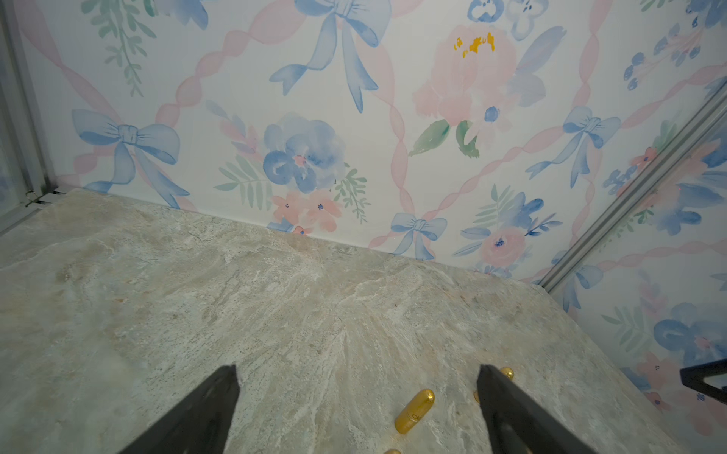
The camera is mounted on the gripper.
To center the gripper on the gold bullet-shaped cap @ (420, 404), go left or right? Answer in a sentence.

I'd say right.

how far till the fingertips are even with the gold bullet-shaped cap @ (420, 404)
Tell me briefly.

The gold bullet-shaped cap @ (420, 404): 10.4 cm.

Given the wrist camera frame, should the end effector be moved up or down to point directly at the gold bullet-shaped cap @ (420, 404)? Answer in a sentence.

Head down to aim at the gold bullet-shaped cap @ (420, 404).

